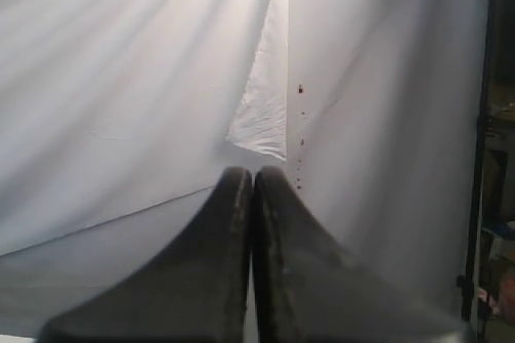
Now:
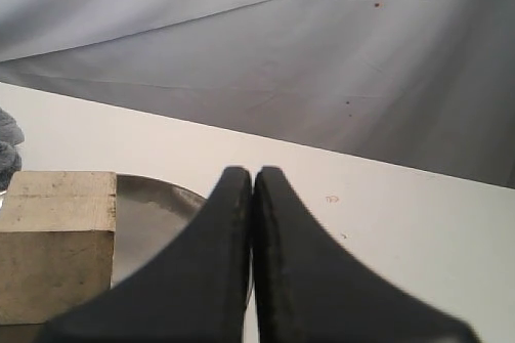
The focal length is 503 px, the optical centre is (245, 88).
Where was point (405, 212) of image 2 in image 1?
out of view
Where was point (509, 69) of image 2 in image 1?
[424, 240]
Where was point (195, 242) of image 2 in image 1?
on the gripper
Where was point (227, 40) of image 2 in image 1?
[161, 233]
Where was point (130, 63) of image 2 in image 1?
[61, 266]
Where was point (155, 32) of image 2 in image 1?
[87, 231]
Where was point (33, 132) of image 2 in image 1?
out of view
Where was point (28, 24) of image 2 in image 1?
out of view
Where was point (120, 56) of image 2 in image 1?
[50, 260]
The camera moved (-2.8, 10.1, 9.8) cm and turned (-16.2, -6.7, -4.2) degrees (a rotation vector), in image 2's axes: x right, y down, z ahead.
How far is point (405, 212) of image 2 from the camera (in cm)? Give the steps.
In image 1: out of view, so can't triangulate
Depth by eye: about 59.5 cm
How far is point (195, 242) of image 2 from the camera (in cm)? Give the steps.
In image 1: it moves with the camera, so can't triangulate
Depth by eye: about 8.1 cm
